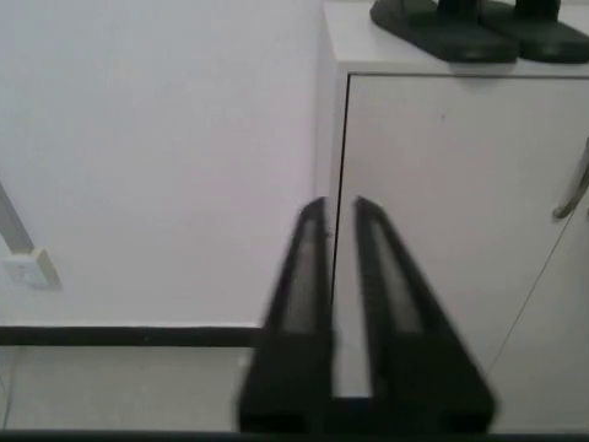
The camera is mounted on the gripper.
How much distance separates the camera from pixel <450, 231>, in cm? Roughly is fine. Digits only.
47
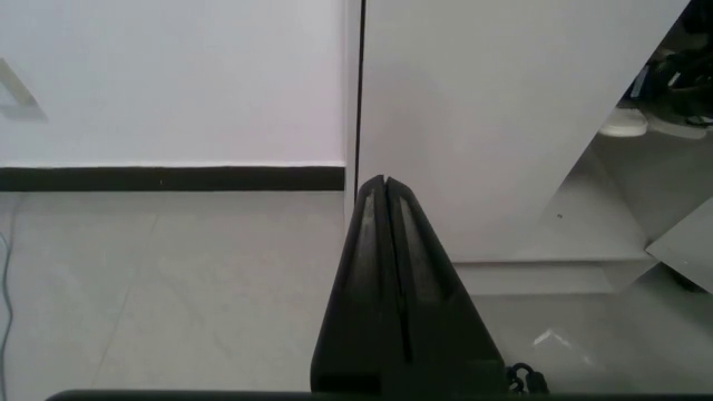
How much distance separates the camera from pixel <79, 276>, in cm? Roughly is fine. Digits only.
73
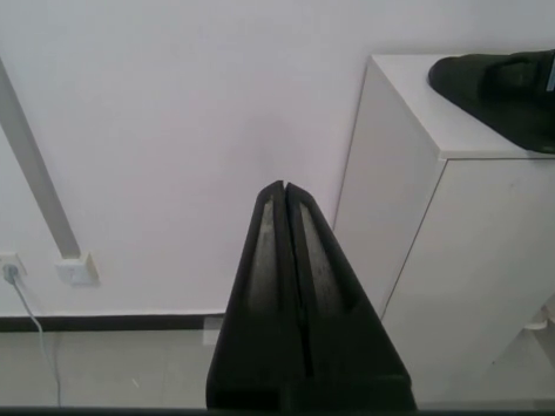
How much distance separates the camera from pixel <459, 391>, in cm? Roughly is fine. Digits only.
97
